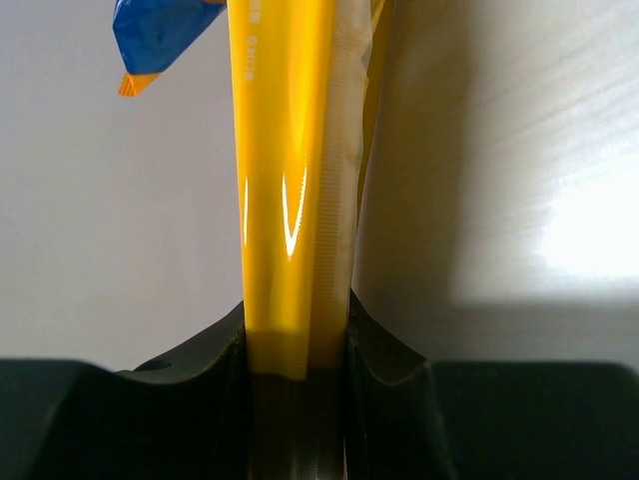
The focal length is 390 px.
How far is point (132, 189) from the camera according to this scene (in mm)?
292

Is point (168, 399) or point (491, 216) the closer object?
point (168, 399)

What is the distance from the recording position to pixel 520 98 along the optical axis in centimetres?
9.6

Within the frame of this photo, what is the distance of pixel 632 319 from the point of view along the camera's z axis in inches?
3.04

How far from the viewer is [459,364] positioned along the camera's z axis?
0.034 metres

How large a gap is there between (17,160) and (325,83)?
0.267 metres

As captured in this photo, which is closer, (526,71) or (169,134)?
(526,71)

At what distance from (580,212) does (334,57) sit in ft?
0.210

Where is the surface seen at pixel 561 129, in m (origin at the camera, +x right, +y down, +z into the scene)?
(0.055, -0.026, 0.087)

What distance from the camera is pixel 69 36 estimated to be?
0.938 feet

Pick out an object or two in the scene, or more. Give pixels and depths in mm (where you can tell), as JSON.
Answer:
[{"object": "long narrow yellow clear bag", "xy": [285, 180]}, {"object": "blue-and-orange plastic pack", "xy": [160, 35], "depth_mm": 185}]

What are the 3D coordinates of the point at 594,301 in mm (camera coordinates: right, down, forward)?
(59, 12, 83)

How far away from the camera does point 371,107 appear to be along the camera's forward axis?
140 millimetres

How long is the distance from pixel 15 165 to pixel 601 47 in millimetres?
316

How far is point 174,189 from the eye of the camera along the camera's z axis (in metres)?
0.307

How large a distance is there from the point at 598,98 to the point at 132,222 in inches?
11.26

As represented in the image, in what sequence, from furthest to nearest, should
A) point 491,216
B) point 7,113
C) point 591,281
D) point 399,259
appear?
1. point 7,113
2. point 399,259
3. point 491,216
4. point 591,281

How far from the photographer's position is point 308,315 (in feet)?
0.304
